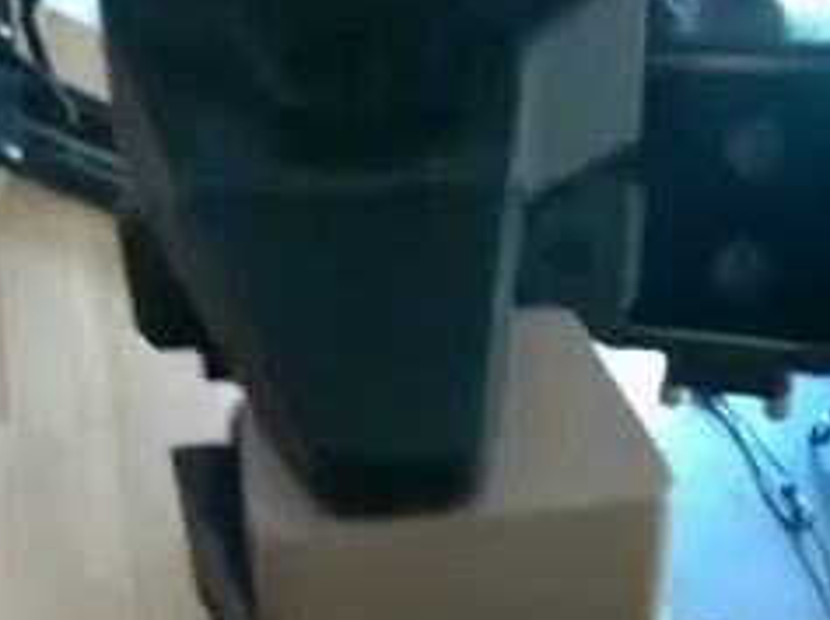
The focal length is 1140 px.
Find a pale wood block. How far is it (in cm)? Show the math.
Location: (457, 618)
Opposite edges: (260, 595), (662, 539)
Size in the image = √((662 - 260)² + (595 - 539)²) = 406 px
Physical size ≈ 3.2 cm
Distance from the camera = focal length · physical size / size in the image = 1140 · 3.2 / 406 = 9.0 cm
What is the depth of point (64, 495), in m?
0.490
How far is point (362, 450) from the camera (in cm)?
8.2
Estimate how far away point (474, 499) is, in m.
0.086
